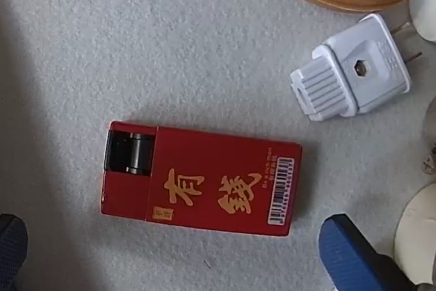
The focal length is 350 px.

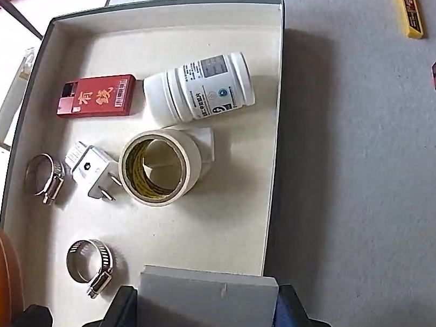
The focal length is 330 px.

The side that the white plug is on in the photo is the left.
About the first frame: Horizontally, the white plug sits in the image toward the right.
